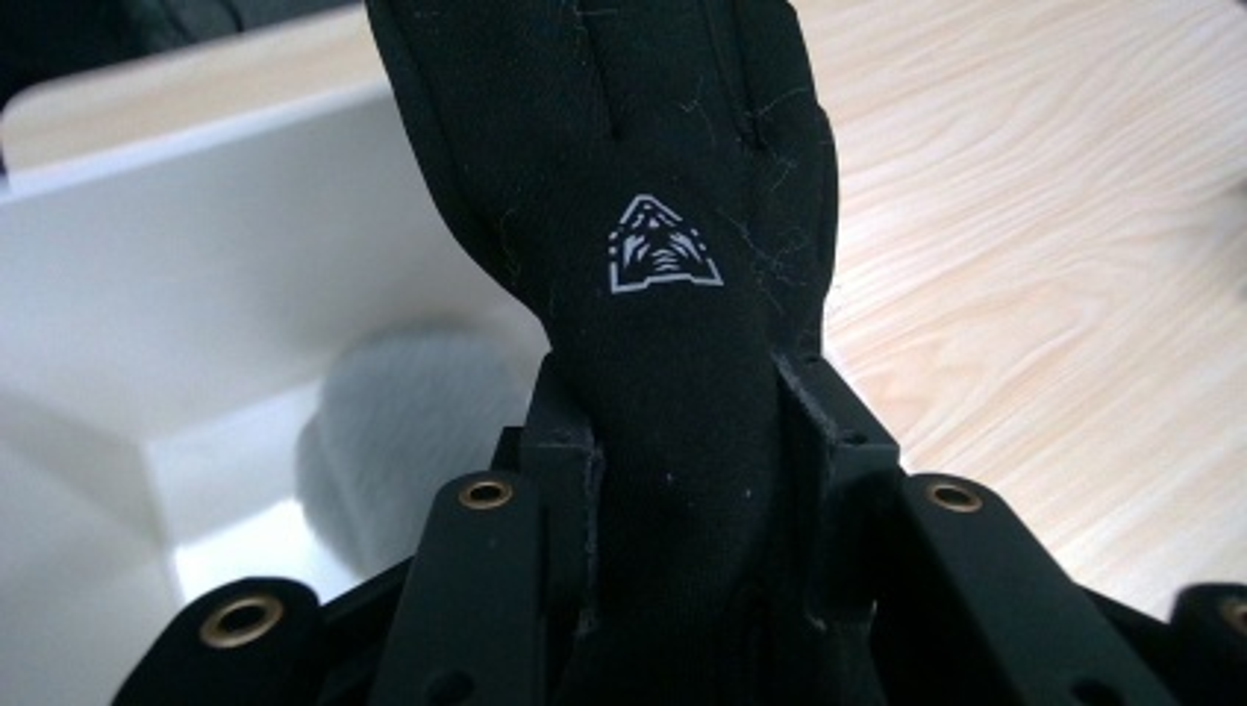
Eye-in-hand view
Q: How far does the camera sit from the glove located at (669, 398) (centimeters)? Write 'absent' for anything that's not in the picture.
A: 8.3
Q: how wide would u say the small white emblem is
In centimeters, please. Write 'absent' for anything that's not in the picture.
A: 1.3
